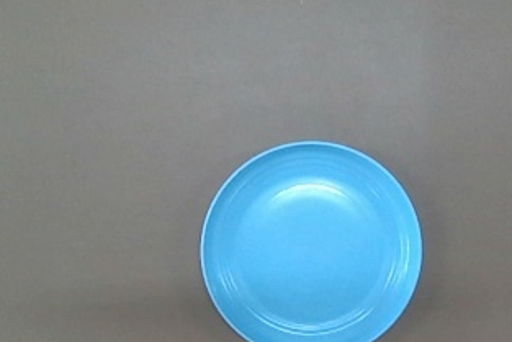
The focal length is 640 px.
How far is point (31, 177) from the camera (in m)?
0.578
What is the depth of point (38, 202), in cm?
58.1
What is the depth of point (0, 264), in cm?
58.7
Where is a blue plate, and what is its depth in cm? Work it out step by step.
Position in the image: (309, 252)
Endpoints: (202, 250), (421, 250)
Size in the image = 421 - 202 = 219 px
Real size: about 19.5 cm
Depth = focal length * real size / size in the image = 640 * 19.5 / 219 = 57.0 cm
